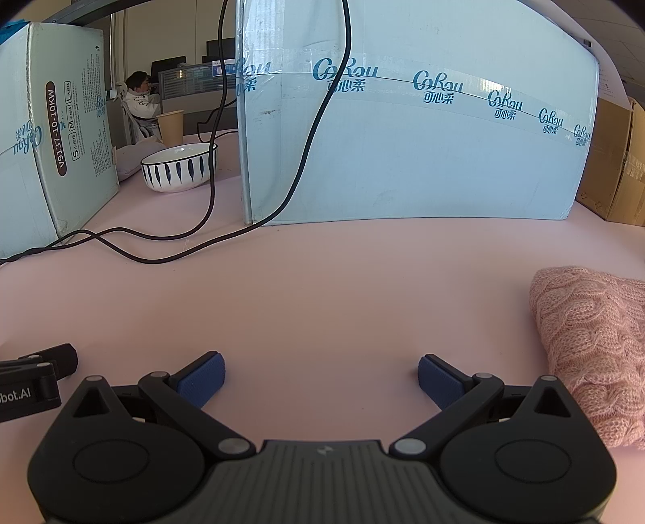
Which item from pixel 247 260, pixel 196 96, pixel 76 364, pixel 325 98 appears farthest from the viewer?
pixel 196 96

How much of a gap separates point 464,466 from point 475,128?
30.4 cm

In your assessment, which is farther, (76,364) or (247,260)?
(247,260)

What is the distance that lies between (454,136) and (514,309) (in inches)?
6.82

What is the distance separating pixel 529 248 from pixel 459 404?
28.0 centimetres

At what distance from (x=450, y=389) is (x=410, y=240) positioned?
0.184m

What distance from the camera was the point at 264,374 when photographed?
0.148m

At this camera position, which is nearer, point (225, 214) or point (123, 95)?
point (225, 214)

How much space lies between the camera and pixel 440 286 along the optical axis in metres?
0.210

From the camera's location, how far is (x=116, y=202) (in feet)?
1.130

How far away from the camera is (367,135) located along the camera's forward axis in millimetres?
235

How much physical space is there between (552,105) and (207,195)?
0.442m

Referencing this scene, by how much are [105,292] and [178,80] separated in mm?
2229

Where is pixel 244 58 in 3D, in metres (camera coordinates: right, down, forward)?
(-0.060, -0.172, 0.176)

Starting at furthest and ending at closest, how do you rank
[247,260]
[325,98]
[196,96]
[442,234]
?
1. [196,96]
2. [442,234]
3. [247,260]
4. [325,98]

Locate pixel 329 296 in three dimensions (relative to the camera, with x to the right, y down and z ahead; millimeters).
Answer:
(4, 7, 199)

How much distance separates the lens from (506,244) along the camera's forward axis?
272 millimetres

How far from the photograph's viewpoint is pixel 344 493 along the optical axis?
4.3cm

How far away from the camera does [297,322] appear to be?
0.586 feet

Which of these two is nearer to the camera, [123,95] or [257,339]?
[257,339]

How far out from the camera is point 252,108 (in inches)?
8.00

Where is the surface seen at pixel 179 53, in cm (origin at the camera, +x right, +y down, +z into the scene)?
(-165.5, -266.7, 239.6)

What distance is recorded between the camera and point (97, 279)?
205 millimetres
